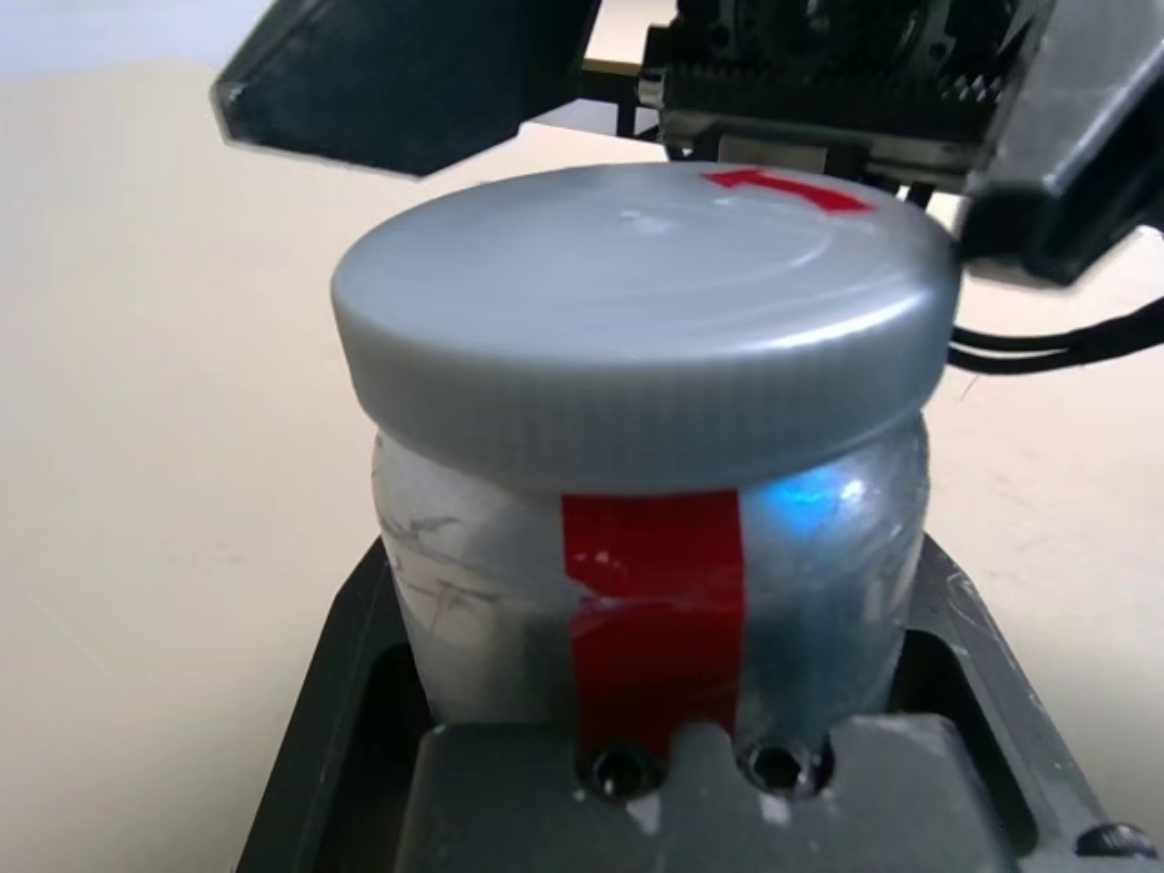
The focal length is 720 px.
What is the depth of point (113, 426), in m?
0.281
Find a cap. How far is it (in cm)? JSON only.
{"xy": [628, 328], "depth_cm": 5.5}
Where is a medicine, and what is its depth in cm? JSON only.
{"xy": [644, 382], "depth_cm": 5.3}
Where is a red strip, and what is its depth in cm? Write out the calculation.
Pixel: (657, 644)
Edges: (572, 627), (742, 622)
Size in the image = √((742 − 572)² + (627 − 622)²) = 170 px
Actual size ≈ 1.5 cm
Depth = focal length × actual size ÷ size in the image = 720 × 1.5 ÷ 170 = 6.4 cm
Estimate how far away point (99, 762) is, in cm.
17.8
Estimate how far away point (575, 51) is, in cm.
13.3
